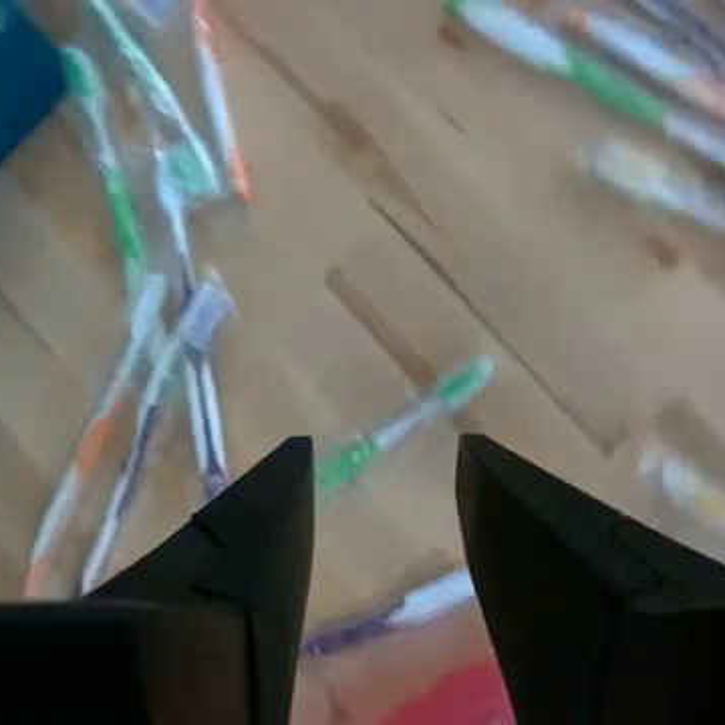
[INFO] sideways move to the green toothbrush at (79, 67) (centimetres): left: 14.3
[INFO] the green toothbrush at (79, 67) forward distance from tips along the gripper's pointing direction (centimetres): 26.8
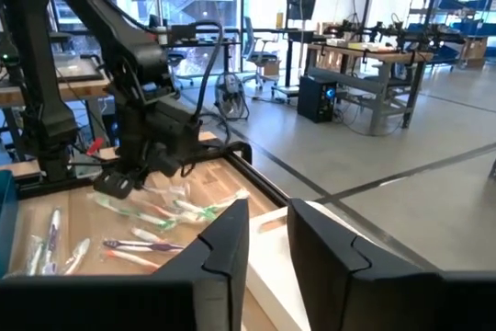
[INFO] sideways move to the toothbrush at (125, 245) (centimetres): left: 19.3
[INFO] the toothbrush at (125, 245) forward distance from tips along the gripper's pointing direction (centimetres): 28.4
